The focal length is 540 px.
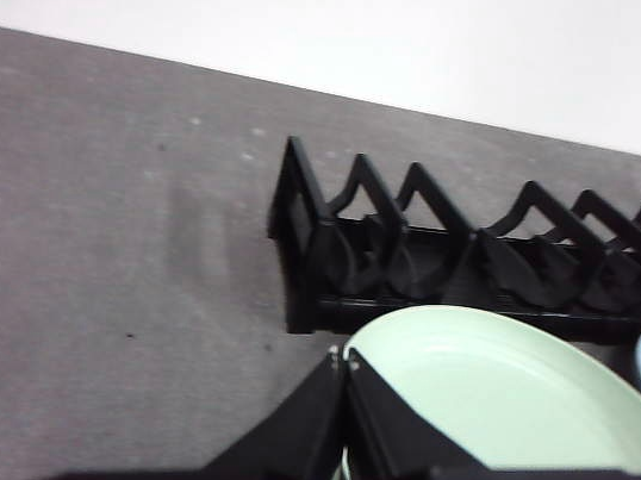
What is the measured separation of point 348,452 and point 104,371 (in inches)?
7.70

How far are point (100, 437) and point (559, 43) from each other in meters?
0.80

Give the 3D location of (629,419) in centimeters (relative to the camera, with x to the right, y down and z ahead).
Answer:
(18.0, 10.5, 30.7)

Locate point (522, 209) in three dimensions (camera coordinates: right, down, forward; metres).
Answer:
(0.166, -0.025, 0.440)

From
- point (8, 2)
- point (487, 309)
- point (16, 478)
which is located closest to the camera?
point (16, 478)

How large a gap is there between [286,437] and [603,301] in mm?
369

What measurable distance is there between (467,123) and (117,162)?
549 mm

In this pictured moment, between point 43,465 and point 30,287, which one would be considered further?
point 30,287

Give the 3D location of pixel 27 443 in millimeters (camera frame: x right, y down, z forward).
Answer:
(-122, 85, 229)

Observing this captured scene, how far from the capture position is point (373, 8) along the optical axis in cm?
72.2

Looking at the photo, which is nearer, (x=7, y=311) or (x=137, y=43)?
(x=7, y=311)

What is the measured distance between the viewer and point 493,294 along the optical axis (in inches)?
15.80

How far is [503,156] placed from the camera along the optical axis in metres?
0.72

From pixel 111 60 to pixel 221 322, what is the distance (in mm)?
463

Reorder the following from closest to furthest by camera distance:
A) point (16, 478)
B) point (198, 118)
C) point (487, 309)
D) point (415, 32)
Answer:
1. point (16, 478)
2. point (487, 309)
3. point (198, 118)
4. point (415, 32)

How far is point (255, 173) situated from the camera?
0.50 meters

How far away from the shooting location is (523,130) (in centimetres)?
85.8

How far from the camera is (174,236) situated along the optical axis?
0.38m

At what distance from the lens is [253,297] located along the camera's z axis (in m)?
0.35

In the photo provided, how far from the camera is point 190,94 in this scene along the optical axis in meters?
0.62

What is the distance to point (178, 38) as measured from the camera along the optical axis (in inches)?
27.73

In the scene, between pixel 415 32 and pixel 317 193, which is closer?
pixel 317 193

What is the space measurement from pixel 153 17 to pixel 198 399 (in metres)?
0.56
